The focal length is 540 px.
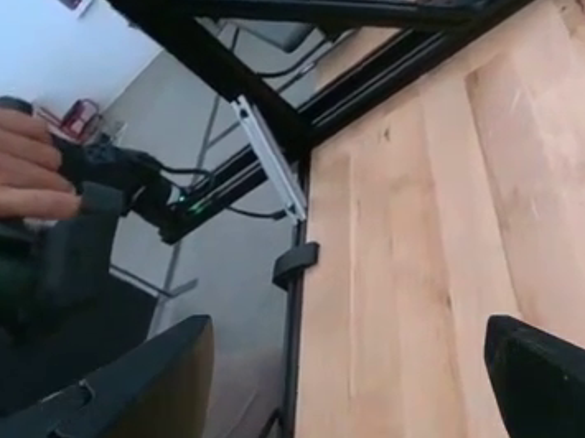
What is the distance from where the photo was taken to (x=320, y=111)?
0.641 meters

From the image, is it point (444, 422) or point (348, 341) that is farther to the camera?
point (348, 341)

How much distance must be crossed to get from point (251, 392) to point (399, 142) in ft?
0.904

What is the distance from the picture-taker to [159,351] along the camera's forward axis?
8.6cm

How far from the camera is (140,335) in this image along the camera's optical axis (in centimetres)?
242.4

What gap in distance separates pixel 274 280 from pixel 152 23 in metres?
0.279

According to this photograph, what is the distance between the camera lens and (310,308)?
19.07 inches

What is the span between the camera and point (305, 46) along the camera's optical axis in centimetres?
71.3

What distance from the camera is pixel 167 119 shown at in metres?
4.298

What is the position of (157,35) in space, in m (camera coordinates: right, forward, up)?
(-0.134, 0.540, 0.182)

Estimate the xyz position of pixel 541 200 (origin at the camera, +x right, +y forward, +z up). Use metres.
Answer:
(0.173, 0.367, 0.013)

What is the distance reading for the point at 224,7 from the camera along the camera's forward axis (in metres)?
0.516

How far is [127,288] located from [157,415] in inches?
100.94

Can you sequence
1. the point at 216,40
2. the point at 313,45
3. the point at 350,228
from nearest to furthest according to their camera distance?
the point at 350,228 → the point at 216,40 → the point at 313,45

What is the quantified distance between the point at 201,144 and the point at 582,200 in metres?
3.240

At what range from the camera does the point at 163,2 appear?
519 mm

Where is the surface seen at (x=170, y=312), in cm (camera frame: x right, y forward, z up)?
(-56.6, 248.4, -43.4)

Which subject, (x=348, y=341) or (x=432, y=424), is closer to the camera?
(x=432, y=424)

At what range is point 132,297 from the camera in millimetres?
2494

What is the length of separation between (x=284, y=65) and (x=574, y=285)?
0.486 metres

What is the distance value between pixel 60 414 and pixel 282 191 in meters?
0.520

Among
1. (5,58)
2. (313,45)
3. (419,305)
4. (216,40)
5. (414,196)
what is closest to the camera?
(419,305)
